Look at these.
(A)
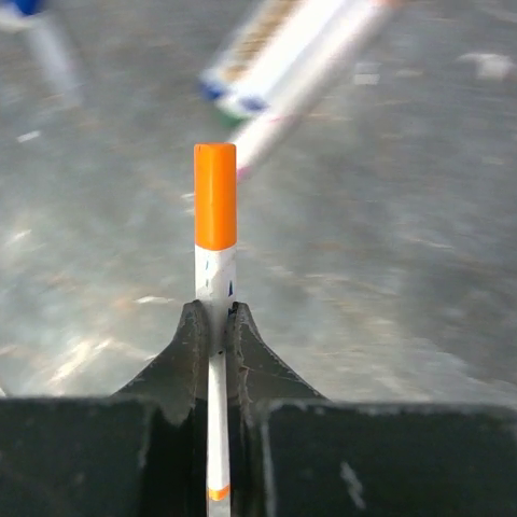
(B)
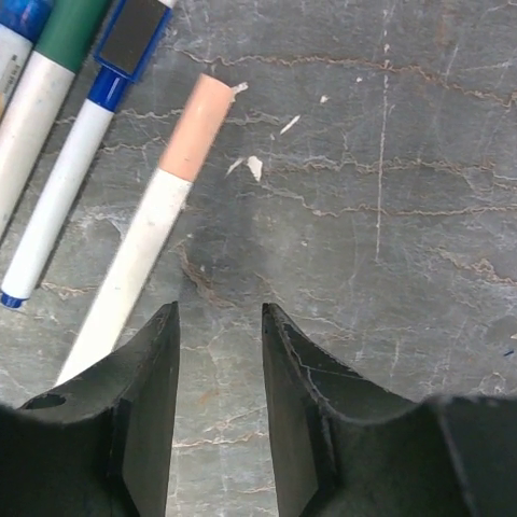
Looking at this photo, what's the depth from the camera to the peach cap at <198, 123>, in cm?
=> 14.1
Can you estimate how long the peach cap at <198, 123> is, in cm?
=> 3.2
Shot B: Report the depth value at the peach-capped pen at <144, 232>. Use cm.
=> 14.7
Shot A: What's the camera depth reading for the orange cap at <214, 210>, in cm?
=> 13.4
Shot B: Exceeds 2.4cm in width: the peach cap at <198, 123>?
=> no
